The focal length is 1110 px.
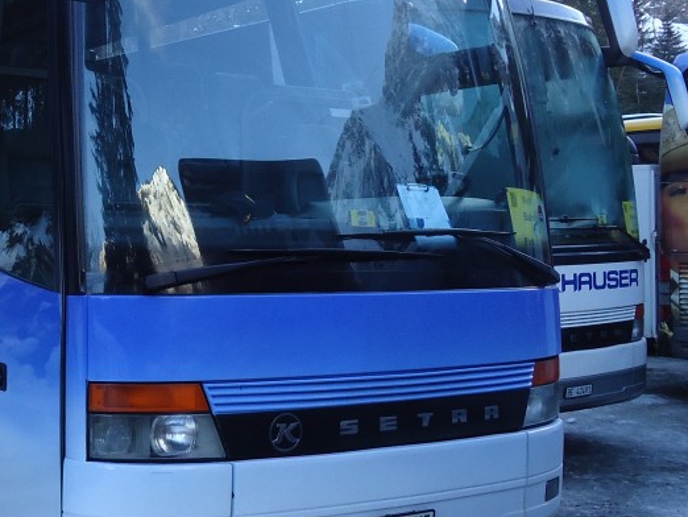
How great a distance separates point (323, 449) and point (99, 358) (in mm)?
866

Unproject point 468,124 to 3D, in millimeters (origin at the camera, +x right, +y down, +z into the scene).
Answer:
(494, -546, 4633)

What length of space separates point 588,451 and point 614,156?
7.72 feet

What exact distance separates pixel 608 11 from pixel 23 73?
2715mm

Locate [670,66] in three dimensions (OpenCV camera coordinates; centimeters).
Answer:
(214, -129, 781)

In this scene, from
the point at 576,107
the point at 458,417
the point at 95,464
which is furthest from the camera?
the point at 576,107

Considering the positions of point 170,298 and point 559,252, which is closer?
point 170,298

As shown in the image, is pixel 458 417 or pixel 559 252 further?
pixel 559 252

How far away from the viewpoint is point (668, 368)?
13860mm

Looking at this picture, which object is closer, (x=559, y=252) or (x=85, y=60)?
(x=85, y=60)

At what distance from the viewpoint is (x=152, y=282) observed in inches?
144

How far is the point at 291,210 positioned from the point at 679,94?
359 centimetres

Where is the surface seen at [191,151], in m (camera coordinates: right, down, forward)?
(-0.52, -0.37, 3.79)

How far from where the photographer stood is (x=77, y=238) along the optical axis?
12.1ft

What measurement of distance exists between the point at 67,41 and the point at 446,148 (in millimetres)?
1556

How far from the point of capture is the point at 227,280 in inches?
149

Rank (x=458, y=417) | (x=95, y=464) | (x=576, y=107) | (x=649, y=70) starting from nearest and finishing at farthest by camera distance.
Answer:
(x=95, y=464) → (x=458, y=417) → (x=649, y=70) → (x=576, y=107)

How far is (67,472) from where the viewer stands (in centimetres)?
372

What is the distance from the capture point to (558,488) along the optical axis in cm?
495

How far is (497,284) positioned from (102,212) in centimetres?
167

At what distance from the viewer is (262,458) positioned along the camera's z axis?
383cm

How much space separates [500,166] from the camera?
477 cm

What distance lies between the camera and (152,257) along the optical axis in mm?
3697
